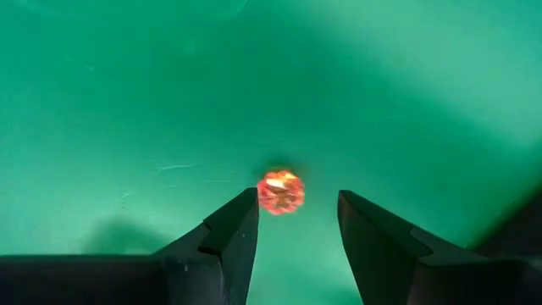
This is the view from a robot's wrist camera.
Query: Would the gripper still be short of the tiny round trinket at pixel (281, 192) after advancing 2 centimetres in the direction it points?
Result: Yep
